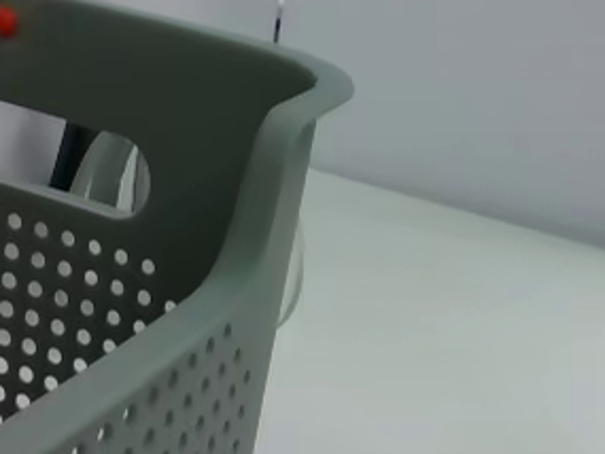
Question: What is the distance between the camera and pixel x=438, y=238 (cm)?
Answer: 82.7 centimetres.

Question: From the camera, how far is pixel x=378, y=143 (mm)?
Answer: 918 millimetres.

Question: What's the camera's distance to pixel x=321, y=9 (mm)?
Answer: 903 millimetres.

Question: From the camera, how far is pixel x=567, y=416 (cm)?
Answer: 61.0 centimetres.

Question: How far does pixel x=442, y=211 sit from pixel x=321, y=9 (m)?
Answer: 0.164 metres.

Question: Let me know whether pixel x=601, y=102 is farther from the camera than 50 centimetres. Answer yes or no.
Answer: Yes.

